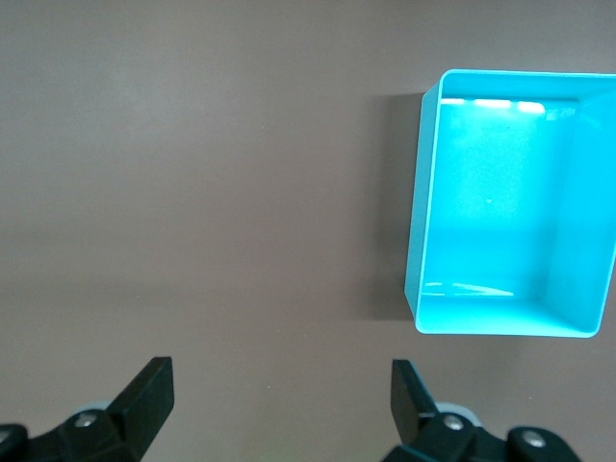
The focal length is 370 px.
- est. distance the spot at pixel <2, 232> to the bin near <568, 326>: 0.824 m
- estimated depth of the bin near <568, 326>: 0.494 m
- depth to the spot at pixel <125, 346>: 0.600 m
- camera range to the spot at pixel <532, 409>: 0.621 m
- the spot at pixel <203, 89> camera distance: 0.513 m
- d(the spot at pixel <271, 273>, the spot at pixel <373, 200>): 0.189 m
